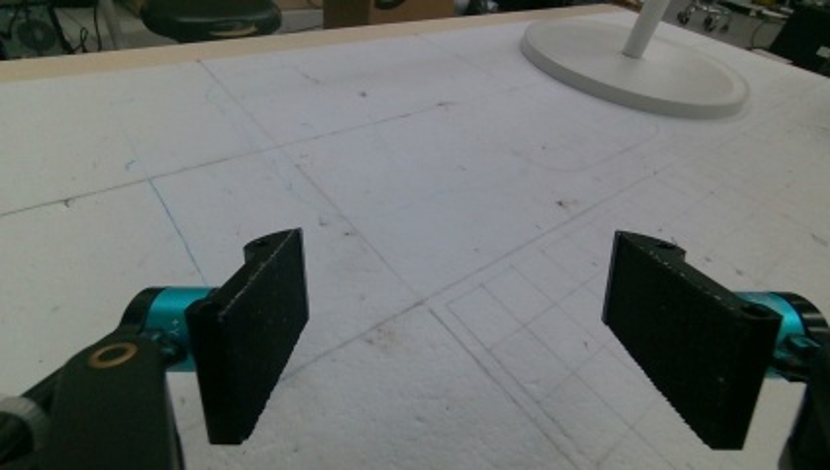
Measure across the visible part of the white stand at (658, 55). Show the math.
True span: about 20.4 cm
Endpoints: (532, 24), (741, 76)
Apparent span = sqrt((741 - 532)^2 + (76 - 24)^2) = 215 px
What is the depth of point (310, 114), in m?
0.27
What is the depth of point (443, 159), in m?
0.25
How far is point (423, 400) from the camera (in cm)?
13.6
